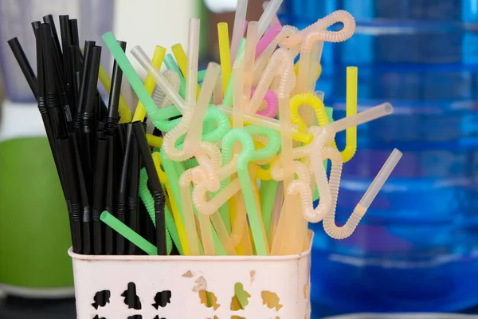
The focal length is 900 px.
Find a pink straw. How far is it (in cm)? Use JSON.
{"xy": [268, 38], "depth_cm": 52.8}
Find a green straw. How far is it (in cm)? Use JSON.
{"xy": [174, 184], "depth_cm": 49.9}
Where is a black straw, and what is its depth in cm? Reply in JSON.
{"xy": [154, 187], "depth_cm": 49.1}
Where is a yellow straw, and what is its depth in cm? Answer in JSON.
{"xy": [173, 205], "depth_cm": 51.4}
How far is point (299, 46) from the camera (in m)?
0.52
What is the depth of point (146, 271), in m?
0.49
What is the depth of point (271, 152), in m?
0.48
